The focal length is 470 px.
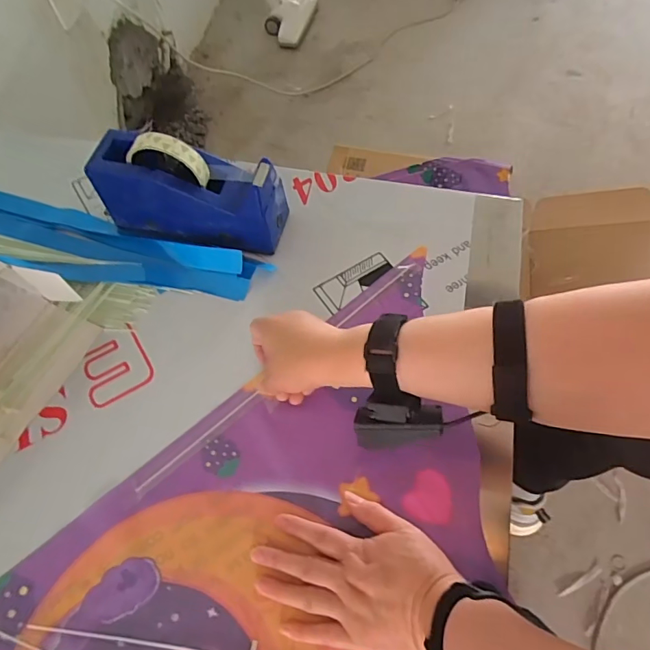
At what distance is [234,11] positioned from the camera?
1453 millimetres

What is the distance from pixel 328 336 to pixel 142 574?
26.0 cm

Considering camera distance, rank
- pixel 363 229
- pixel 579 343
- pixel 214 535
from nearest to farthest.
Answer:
pixel 579 343 < pixel 214 535 < pixel 363 229

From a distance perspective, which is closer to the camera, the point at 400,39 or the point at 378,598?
the point at 378,598

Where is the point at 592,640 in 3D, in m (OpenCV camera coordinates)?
(0.415, 0.489, 0.735)

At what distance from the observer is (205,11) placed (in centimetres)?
137.8

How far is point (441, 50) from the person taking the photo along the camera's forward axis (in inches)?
54.73

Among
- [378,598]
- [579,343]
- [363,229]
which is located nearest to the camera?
[579,343]

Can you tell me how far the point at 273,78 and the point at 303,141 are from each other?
9.81 inches

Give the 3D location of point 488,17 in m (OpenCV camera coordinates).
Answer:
(0.490, -0.921, 1.419)

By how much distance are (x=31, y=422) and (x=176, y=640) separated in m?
0.247

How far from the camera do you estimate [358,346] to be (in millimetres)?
374

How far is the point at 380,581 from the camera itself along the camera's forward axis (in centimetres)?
36.7

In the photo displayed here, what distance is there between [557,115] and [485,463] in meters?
1.069

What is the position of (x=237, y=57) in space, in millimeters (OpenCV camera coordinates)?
(-252, -769, 1365)

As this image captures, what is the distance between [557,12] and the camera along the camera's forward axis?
4.637ft

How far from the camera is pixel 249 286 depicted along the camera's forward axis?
20.96 inches

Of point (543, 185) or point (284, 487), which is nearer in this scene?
point (284, 487)

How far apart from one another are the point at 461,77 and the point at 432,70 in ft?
0.287

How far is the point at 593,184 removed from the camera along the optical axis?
1067mm

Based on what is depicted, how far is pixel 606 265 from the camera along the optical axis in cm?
99.8

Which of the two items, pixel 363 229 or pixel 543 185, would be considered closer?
pixel 363 229

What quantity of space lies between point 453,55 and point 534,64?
226 mm
